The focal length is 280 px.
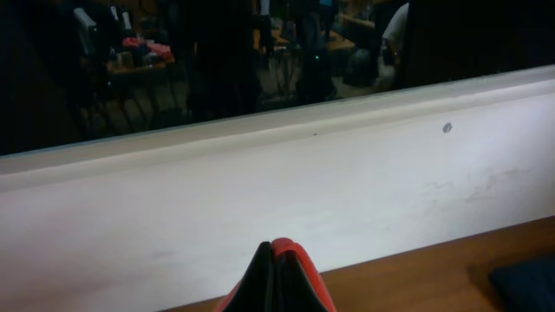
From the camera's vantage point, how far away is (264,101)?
0.45 metres

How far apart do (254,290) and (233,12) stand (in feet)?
1.28

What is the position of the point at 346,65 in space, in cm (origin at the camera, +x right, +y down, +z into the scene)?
(10.8, -14.5, 44.4)

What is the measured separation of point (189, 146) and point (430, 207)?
50.8 cm

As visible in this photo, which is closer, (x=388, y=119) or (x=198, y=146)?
(x=198, y=146)

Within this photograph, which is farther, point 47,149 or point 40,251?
point 40,251

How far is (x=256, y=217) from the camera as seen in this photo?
506mm

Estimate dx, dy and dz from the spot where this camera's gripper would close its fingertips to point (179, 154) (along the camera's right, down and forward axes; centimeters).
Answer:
(-14.5, -3.7, 31.9)

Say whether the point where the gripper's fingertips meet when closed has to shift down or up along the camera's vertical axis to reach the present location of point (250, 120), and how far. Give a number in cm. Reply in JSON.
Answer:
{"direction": "up", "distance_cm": 9.0}

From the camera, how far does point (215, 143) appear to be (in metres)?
0.42

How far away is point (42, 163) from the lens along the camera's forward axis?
1.294ft

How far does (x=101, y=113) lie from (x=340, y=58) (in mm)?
370

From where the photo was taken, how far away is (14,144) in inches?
15.99

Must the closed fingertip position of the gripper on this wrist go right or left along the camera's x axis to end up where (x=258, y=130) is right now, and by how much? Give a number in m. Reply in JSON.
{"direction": "left", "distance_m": 0.028}

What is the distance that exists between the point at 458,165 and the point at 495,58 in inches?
7.92

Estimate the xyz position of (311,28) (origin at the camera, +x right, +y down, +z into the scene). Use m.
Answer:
(0.049, -0.187, 0.407)

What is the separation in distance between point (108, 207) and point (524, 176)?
82.3 centimetres

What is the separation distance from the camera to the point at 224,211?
0.48 metres

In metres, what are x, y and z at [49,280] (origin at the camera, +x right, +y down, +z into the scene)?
(-0.398, 0.215, 0.486)

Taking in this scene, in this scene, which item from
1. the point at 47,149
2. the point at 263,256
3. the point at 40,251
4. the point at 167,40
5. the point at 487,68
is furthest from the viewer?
the point at 487,68

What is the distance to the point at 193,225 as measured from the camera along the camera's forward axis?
0.49m

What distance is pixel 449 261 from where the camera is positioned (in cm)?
64.2

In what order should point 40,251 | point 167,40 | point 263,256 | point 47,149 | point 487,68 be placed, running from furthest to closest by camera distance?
point 487,68
point 40,251
point 47,149
point 167,40
point 263,256

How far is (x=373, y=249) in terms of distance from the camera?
637 millimetres

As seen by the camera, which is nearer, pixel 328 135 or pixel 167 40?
pixel 167 40

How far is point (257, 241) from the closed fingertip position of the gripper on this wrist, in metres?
0.47

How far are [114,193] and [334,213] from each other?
38.0 centimetres
